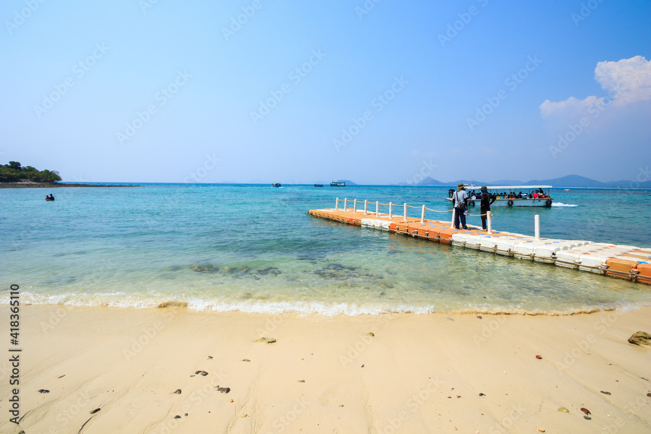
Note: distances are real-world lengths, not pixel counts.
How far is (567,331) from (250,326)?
255 inches

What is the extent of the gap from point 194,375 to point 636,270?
41.1 feet

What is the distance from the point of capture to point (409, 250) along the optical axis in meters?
13.6

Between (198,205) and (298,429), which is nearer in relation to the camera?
(298,429)

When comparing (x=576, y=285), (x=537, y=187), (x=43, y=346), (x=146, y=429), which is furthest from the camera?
(x=537, y=187)

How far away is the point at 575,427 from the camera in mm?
3242

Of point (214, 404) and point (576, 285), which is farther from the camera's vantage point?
point (576, 285)

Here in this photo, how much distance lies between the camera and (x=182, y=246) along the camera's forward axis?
13.5 m

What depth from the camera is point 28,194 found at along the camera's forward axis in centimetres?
5219

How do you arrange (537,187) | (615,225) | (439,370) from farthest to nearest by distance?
(537,187)
(615,225)
(439,370)

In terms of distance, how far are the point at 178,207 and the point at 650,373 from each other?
3772 cm

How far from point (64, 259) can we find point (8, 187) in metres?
98.3

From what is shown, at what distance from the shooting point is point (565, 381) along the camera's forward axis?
13.5ft

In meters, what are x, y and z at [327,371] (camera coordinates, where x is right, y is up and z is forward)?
(0.04, -2.38, 4.36)

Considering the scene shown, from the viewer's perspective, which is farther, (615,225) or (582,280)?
(615,225)

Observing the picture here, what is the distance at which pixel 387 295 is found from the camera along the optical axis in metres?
7.71

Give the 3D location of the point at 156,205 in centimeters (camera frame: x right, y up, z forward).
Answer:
(-2262, 157, 3788)

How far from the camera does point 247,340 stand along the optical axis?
209 inches

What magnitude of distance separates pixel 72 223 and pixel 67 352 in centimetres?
2078

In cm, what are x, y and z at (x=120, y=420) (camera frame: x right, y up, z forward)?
(-245, -244, 338)

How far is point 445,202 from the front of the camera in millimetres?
55906

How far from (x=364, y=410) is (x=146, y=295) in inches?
263

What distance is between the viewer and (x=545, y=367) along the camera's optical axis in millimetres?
4457
